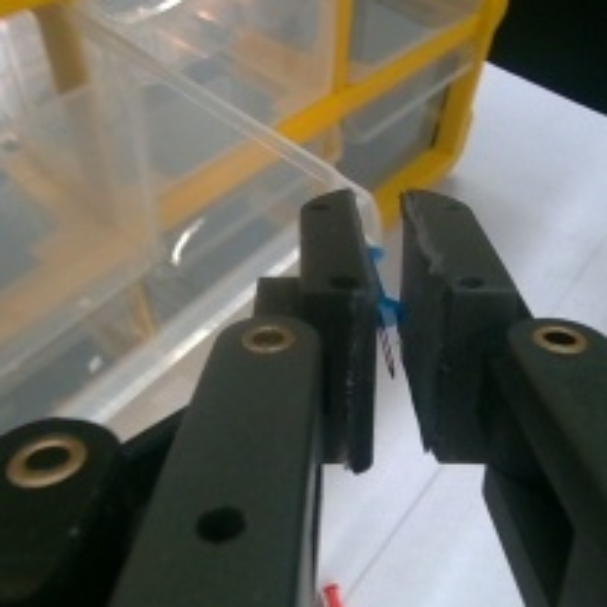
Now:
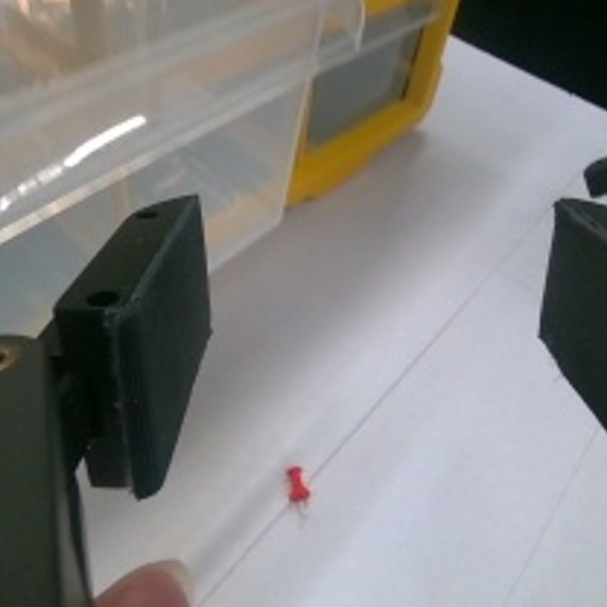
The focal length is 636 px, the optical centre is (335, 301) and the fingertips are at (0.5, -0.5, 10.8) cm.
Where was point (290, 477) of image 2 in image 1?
[326, 595]
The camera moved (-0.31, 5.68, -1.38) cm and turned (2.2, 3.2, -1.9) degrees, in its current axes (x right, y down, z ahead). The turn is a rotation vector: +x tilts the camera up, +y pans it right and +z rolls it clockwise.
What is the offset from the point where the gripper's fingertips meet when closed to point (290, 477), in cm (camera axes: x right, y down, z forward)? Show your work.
Match in image 1: (326, 595)
Lens distortion: small
Without the rotation = (326, 595) rotated by (-2.2, -3.2, 1.9) degrees = (280, 625)
Shift in y = 625 − 477 = 148 px
Pixels from centre = 625 − 301 = 324 px
Depth = (focal length × move down − pixels from centre × move ahead) / shift = (636 × 5.68 − 324 × (-1.38)) / 148 = (3612.48 − (-447.12)) / 148 = 4059.6 / 148 = 27.4 cm
Right of the camera = (x − centre x) × depth / focal length = (290 − 335) × 27.4 / 636 = -1.9 cm
Down from the camera = (y − centre y) × depth / focal length = (477 − 301) × 27.4 / 636 = 7.6 cm
Offset = (right, down, depth) − fingertips = (-1.9, 7.6, 27.4) − (0.5, -0.5, 10.8) = (-2.4, 8.1, 16.6) cm
Between the fingers? no
